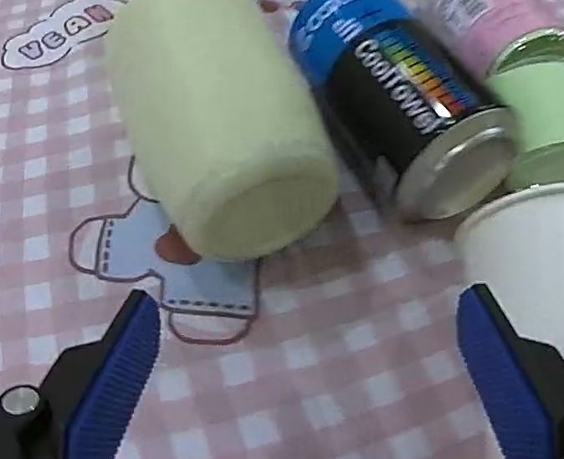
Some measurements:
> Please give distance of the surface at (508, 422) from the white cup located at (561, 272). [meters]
Looks like 0.081 meters.
